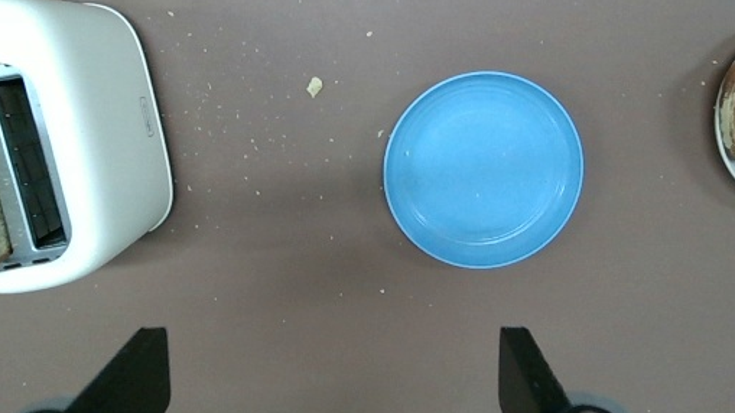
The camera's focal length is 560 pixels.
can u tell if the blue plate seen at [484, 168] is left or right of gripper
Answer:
Right.
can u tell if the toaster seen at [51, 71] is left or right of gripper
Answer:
Left.
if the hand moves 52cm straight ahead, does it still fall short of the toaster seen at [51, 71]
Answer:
No.
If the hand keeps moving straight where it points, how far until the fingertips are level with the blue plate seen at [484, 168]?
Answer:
40.5cm.
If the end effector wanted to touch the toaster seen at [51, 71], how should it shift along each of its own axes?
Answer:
21.9cm left / 8.1cm up / 24.0cm forward.
